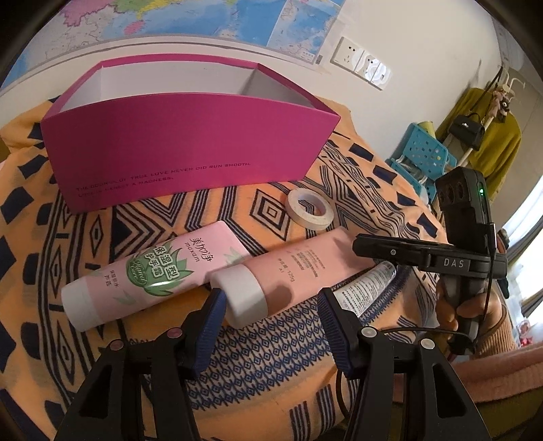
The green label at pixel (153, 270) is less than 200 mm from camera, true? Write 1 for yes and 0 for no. 1
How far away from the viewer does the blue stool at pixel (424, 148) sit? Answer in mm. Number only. 665
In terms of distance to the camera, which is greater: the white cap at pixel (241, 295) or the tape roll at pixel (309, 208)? tape roll
